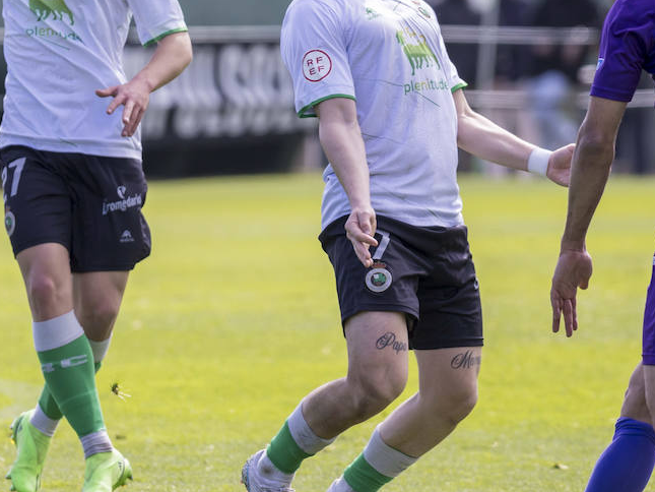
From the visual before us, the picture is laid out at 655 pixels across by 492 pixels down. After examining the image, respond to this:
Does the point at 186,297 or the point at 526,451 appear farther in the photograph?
the point at 186,297

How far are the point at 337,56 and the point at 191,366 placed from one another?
8705 mm

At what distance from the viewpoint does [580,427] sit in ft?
56.7

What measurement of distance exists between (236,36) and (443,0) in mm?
4885

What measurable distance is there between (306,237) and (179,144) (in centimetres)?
1119

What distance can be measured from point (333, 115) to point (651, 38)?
132 centimetres

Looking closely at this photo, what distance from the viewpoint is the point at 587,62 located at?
47445 millimetres

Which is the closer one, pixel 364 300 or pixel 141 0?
pixel 364 300

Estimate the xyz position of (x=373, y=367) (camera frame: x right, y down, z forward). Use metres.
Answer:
(0.12, 0.33, 12.01)

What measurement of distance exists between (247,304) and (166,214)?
13.1 metres

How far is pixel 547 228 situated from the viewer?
118 ft

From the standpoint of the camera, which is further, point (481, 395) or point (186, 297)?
point (186, 297)

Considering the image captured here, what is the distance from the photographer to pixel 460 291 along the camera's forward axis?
1247 cm

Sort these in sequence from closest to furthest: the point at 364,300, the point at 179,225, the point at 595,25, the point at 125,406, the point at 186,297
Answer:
the point at 364,300, the point at 125,406, the point at 186,297, the point at 179,225, the point at 595,25

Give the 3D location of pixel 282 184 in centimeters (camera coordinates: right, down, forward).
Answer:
(-47, -65, 4697)

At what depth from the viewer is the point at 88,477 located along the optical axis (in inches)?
540

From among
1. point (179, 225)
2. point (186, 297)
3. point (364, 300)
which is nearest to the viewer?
point (364, 300)

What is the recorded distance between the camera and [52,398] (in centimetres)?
1432

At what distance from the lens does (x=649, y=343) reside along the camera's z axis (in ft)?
35.8

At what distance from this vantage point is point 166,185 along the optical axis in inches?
1829

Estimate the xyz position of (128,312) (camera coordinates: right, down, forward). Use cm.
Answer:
(-112, 37, 2518)

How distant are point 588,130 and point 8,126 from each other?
152 inches

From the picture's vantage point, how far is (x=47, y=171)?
14026 mm
